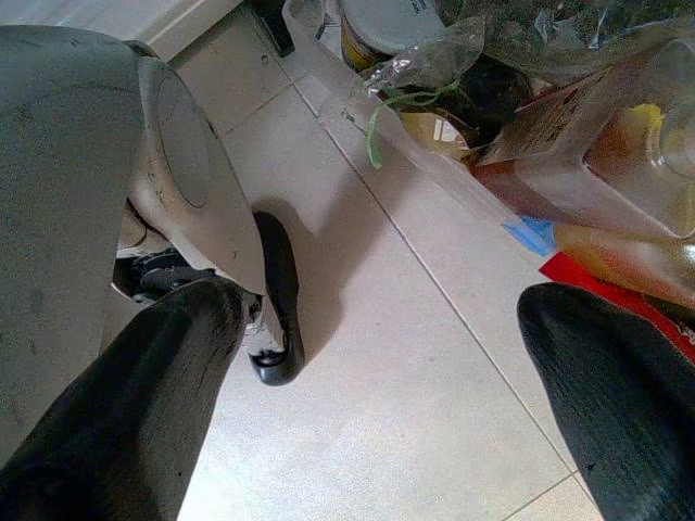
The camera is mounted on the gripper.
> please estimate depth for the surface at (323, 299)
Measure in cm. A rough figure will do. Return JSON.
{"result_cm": 57}
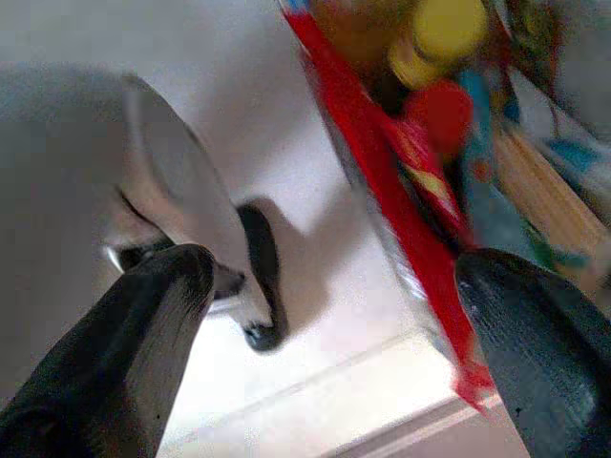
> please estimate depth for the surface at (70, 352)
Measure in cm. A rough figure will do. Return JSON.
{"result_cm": 6}
